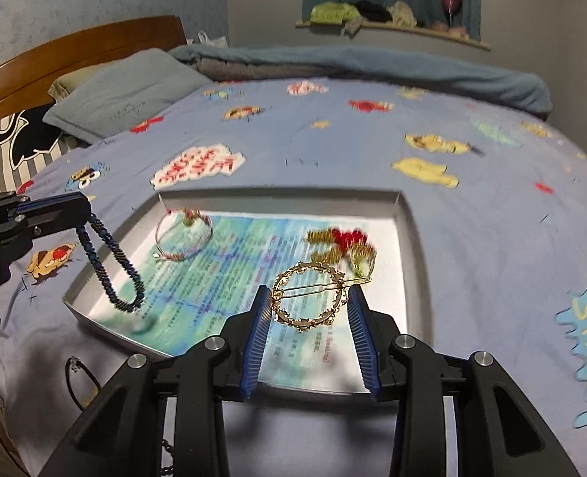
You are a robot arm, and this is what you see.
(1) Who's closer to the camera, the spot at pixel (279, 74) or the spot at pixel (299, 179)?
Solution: The spot at pixel (299, 179)
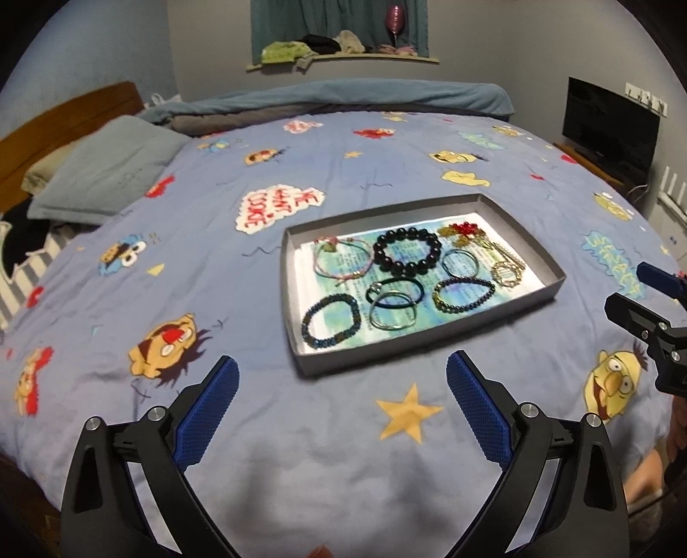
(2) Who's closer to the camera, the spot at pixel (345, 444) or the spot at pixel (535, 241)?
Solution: The spot at pixel (345, 444)
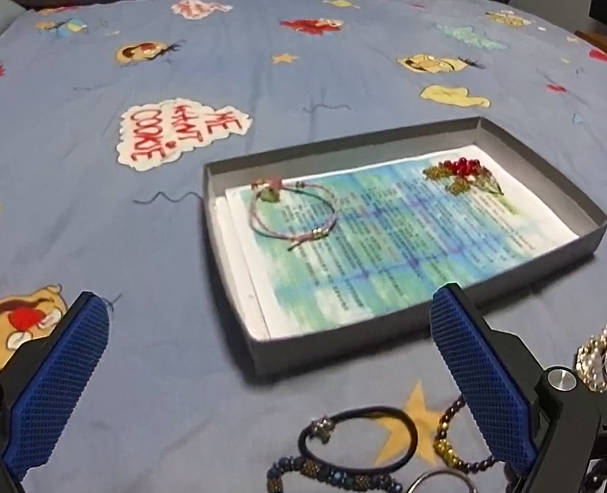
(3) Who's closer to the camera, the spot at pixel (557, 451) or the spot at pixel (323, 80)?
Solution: The spot at pixel (557, 451)
